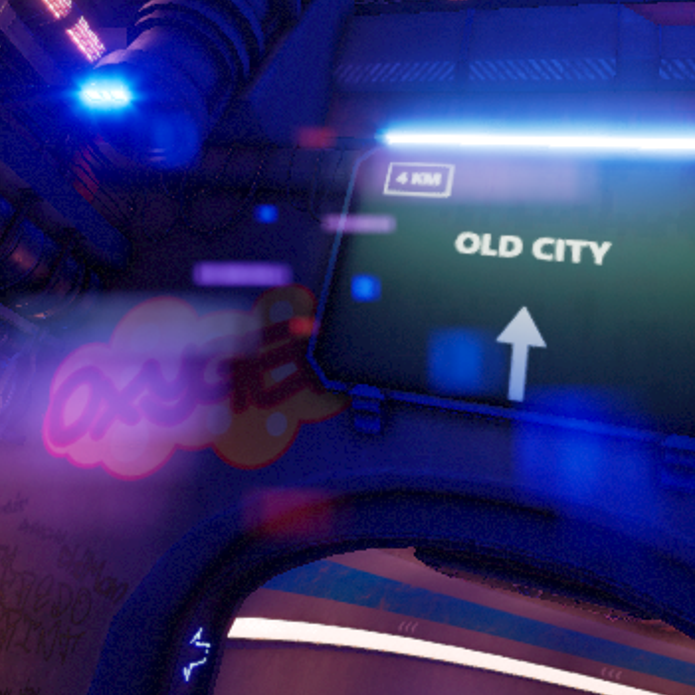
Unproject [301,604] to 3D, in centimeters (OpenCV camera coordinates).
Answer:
(-153, 784, 2145)

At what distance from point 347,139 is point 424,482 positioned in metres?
9.90

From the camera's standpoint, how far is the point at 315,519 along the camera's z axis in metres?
14.6

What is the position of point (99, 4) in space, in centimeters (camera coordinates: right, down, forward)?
(-907, -1251, 2094)

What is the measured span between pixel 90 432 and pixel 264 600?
8.18m

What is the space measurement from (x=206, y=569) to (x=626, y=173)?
11947 millimetres

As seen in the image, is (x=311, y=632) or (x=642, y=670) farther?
(x=642, y=670)

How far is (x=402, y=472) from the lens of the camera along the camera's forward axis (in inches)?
474

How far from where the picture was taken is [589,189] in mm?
12420

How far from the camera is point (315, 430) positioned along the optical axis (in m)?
12.6

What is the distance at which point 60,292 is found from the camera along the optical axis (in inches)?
533

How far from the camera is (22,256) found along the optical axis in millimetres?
12251

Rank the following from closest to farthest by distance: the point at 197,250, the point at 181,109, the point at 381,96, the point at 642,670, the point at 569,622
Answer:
the point at 181,109 < the point at 197,250 < the point at 381,96 < the point at 569,622 < the point at 642,670

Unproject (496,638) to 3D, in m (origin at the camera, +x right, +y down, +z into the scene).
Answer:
(6.88, 13.39, 33.29)

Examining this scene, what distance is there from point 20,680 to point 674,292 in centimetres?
1352

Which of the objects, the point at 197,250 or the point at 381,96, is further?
the point at 381,96

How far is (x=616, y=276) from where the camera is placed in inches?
461

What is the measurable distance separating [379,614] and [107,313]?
682 inches

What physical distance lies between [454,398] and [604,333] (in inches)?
112

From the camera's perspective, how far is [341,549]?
16411 mm

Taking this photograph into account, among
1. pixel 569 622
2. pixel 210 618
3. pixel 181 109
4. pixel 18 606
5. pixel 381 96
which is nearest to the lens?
pixel 181 109

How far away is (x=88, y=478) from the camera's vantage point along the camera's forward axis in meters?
13.3

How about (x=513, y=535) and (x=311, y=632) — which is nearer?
(x=513, y=535)
